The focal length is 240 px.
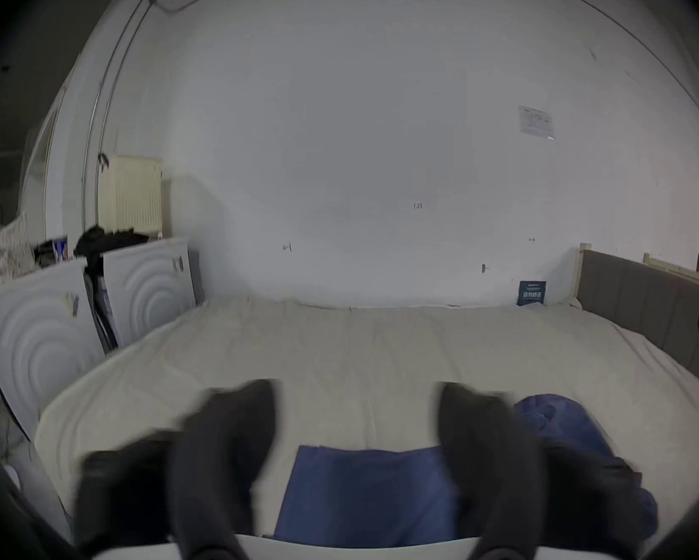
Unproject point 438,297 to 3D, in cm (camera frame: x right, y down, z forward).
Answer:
(43.6, 8.5, 112.5)

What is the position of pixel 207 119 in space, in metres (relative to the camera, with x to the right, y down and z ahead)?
(-0.888, -0.978, 1.094)

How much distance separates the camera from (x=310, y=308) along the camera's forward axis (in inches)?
41.85

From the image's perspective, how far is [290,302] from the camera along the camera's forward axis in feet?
3.675

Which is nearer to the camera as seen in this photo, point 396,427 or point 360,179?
point 396,427

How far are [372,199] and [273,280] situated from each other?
26.21 inches

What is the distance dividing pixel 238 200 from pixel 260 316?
67.5 cm

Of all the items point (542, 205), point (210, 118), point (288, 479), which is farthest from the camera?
point (210, 118)

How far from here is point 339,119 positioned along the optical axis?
39.26 inches

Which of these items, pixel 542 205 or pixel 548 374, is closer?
pixel 548 374

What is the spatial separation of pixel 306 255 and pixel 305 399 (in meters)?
0.810

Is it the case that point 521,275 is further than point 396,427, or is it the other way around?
point 521,275

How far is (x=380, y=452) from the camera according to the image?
349 millimetres

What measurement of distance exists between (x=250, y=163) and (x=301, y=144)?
1.000ft

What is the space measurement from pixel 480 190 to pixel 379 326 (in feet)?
2.585

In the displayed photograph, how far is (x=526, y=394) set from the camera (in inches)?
16.79

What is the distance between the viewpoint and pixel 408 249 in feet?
3.603

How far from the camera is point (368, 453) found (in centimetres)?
34.8

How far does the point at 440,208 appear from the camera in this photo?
102.8 cm

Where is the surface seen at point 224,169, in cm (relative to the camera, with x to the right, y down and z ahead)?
(-71.5, -62.3, 115.6)

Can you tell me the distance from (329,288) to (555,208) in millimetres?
1283

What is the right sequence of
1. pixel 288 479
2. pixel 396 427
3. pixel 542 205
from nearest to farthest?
pixel 288 479 < pixel 396 427 < pixel 542 205

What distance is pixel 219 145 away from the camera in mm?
1125
